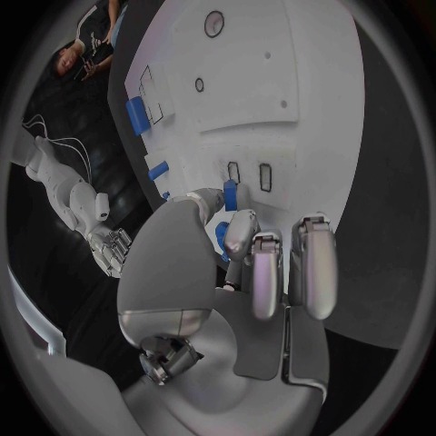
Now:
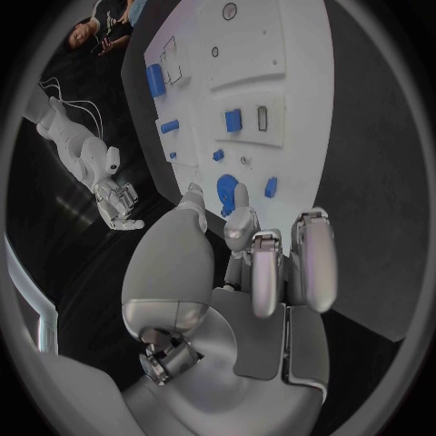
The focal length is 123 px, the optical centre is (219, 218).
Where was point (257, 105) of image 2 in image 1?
[259, 161]
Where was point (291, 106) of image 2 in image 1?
[302, 164]
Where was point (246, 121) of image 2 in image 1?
[245, 178]
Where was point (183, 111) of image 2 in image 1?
[170, 153]
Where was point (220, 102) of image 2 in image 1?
[211, 150]
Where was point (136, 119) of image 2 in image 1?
[127, 149]
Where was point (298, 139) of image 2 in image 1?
[308, 202]
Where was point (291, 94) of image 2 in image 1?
[303, 147]
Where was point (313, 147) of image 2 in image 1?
[326, 211]
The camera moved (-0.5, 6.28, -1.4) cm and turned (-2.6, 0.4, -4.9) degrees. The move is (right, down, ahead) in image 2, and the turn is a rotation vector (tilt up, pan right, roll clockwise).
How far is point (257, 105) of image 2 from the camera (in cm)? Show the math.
Match in image 1: (259, 161)
Lens distortion: too large to triangulate
Depth: about 11.8 cm
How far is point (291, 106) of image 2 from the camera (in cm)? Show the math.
Match in image 1: (302, 164)
Lens distortion: too large to triangulate
Depth: about 9.9 cm
